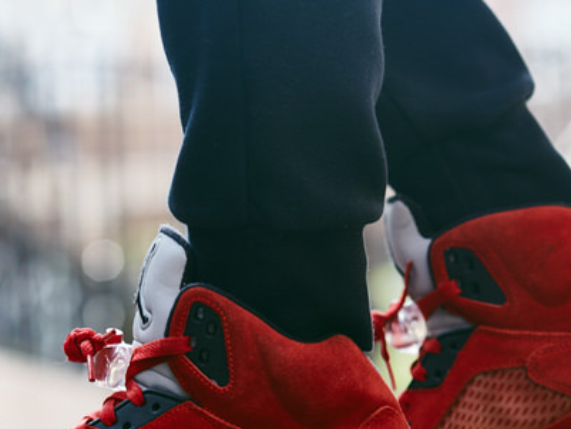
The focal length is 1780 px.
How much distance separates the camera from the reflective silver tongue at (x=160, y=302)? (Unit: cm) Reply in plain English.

The depth of the reflective silver tongue at (x=160, y=302) is 87 cm.

